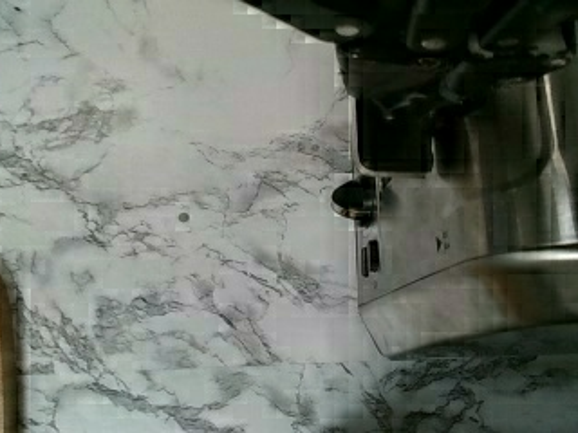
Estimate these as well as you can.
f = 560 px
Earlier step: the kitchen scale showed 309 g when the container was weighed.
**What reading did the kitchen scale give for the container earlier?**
The kitchen scale read 309 g.

**In this picture, how far from the camera is the point at (69, 85), in mm? A rough figure will do. Return JSON.**
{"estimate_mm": 348}

**Can you tell how much farther the camera is from the point at (181, 294) than from the point at (372, 291), in mm? A rough figure will do. Return JSON.**
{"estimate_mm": 44}

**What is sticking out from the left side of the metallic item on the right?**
It is a dark, shiny, rounded knob-like part.

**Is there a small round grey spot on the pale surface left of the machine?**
Yes, there is.

**Distance from the point at (372, 291) to the point at (69, 85), in mm? A rough figure will do. Return JSON.**
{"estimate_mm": 224}

**Compute the norm of the vector from the point at (138, 296) to the point at pixel (353, 201). Use mm. A rough figure will do. Return JSON.**
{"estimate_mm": 134}

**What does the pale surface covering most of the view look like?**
It looks like white marble with grey veins.

